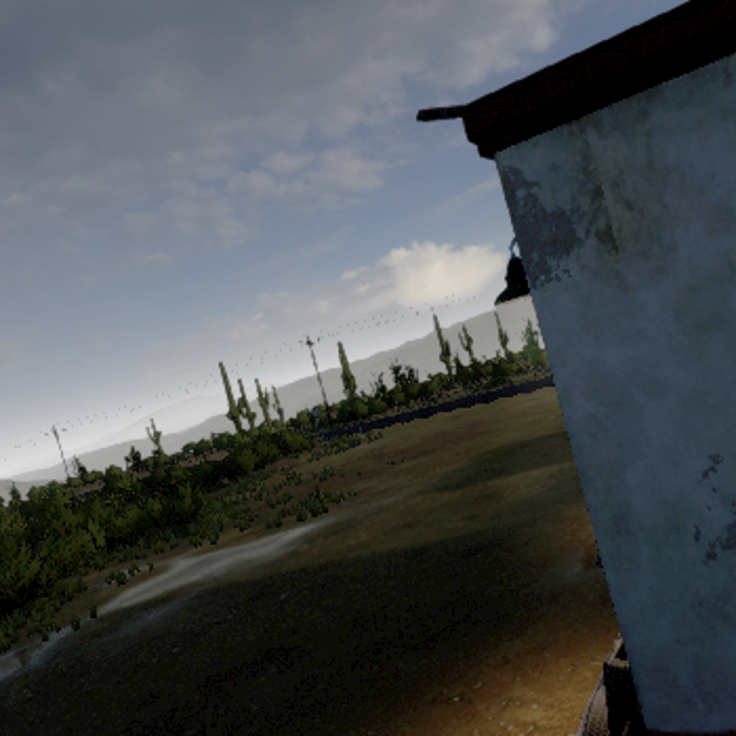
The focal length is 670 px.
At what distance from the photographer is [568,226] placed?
3281 millimetres

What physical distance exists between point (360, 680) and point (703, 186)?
21.9 ft

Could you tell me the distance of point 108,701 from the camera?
10.2 metres

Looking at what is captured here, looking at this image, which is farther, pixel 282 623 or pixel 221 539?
pixel 221 539

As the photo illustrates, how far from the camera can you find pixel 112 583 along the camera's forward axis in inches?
824

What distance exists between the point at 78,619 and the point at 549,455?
474 inches

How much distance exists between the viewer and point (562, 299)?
3350 mm

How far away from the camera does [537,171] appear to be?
3335mm

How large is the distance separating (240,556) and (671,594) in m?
16.6

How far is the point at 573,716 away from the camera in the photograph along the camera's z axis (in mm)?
5284

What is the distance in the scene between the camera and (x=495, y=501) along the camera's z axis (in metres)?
14.9

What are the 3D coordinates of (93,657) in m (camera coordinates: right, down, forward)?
(-4.88, 5.27, 13.13)

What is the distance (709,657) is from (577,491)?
34.5 feet

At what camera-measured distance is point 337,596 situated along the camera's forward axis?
11.5m

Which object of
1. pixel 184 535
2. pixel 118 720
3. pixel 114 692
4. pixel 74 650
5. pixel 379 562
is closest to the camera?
pixel 118 720

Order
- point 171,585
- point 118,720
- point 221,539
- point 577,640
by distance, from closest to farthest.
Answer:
1. point 577,640
2. point 118,720
3. point 171,585
4. point 221,539

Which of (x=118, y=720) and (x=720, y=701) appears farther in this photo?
(x=118, y=720)

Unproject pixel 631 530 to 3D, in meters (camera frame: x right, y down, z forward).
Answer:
(1.37, 0.84, 3.31)

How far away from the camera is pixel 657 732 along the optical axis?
338 cm

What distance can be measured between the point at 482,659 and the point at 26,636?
46.8 feet

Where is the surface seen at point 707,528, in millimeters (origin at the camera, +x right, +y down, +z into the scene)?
(1670, 792, 3088)

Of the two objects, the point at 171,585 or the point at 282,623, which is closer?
the point at 282,623

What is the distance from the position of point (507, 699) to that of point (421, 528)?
8.69 meters
